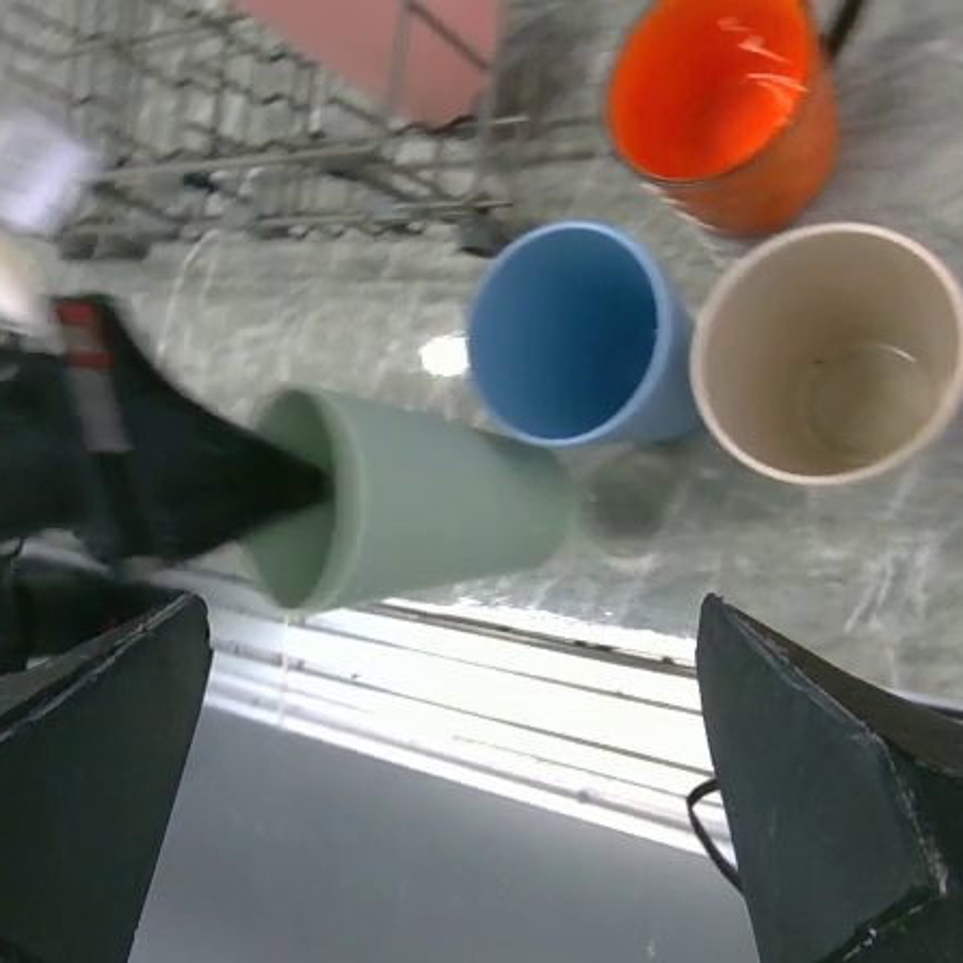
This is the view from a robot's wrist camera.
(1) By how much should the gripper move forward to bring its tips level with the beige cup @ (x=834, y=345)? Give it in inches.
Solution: 8.9in.
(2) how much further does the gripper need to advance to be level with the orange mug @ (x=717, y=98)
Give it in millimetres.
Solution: 342mm.
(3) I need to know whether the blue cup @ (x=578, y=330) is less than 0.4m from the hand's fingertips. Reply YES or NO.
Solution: YES.
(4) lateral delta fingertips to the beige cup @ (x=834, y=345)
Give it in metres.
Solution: 0.166m right.
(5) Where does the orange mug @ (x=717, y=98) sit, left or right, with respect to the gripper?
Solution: Right.
